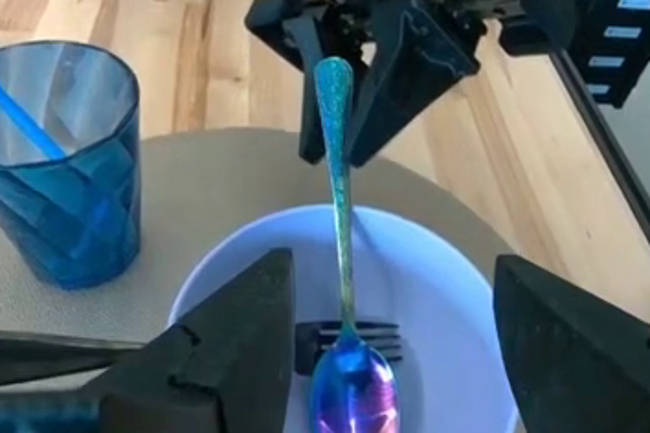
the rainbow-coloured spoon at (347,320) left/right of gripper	Left.
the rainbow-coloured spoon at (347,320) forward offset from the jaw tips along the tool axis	15.5 cm.
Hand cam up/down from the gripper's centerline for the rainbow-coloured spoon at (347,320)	Down.
